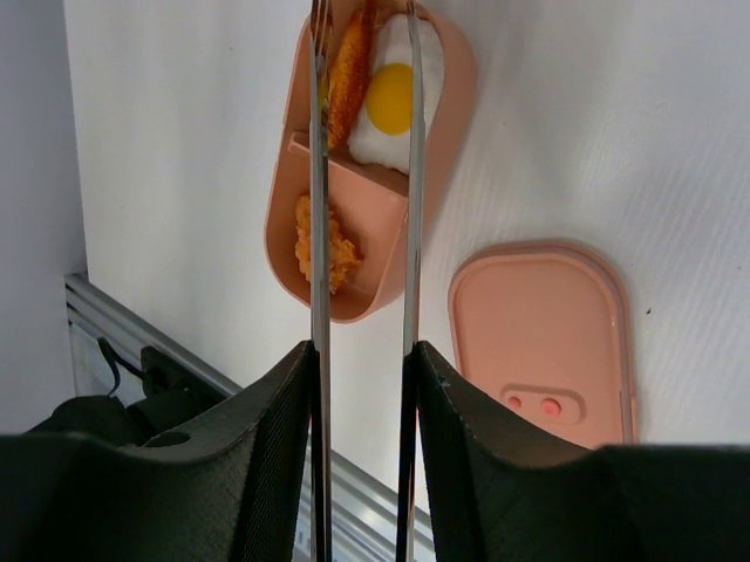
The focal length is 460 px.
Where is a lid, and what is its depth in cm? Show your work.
Pixel: (537, 310)
Endpoints: (454, 353), (628, 340)
Span in pixels = √((628 − 454)² + (353 − 340)²) = 174 px
Real span ≈ 10.0 cm
Distance from the camera = focal length × real span ÷ span in pixels = 460 × 10.0 ÷ 174 = 26.4 cm
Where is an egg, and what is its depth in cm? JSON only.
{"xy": [379, 139], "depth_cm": 28.3}
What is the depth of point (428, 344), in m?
0.14
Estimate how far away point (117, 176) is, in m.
0.49
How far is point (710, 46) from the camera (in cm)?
19.1
